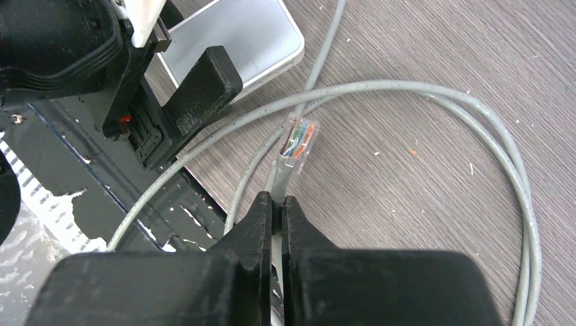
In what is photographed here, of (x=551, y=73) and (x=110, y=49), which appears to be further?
(x=551, y=73)

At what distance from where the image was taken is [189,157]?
0.813 feet

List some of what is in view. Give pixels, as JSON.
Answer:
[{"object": "grey cable", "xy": [407, 88]}]

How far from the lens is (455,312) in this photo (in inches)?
1.19

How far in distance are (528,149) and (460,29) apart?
109 mm

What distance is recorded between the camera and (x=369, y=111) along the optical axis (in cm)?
23.9

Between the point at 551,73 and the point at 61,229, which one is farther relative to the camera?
the point at 61,229

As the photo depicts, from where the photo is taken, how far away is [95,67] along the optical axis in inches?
5.20

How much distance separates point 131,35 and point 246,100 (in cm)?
12.7

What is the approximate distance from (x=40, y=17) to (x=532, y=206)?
0.32 metres

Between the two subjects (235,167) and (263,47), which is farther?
(235,167)

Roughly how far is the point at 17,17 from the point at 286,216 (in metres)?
0.12

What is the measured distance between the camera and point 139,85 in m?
0.16

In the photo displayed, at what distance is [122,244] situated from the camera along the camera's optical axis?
0.828 ft

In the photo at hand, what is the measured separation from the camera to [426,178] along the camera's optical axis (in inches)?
9.38

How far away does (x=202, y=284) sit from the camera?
0.03 meters

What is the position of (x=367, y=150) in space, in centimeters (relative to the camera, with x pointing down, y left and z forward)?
(-1.3, -6.8, 24.1)

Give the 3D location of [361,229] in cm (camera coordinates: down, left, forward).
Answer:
(5.3, -6.4, 24.5)
